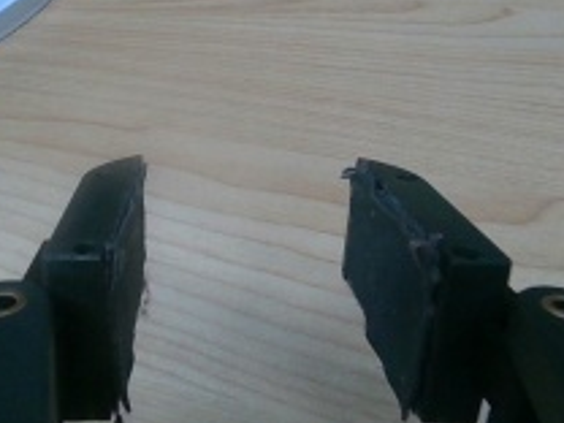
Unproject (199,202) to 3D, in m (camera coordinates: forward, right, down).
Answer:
(0.191, -0.027, -0.003)

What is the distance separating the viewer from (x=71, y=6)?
268mm

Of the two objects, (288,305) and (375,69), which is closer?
(288,305)

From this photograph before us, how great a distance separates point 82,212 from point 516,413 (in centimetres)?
6.0

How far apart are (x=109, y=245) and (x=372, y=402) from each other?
0.098m

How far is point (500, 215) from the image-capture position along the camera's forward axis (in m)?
0.186

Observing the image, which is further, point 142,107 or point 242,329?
point 142,107

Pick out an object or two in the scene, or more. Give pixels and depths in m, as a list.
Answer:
- worktop (494, 20): 0.245 m

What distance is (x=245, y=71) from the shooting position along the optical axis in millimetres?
231

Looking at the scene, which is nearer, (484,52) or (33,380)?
(33,380)

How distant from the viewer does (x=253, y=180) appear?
197 mm

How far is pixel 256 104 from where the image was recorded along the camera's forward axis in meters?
0.220

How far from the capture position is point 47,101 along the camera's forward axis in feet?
0.740

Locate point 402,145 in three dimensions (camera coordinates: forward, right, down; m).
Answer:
(0.205, 0.039, -0.022)

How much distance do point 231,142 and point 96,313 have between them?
0.139 metres

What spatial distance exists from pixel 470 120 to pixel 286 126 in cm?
6.2

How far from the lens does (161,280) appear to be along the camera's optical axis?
6.81 inches

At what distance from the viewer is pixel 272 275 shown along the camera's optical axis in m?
0.174
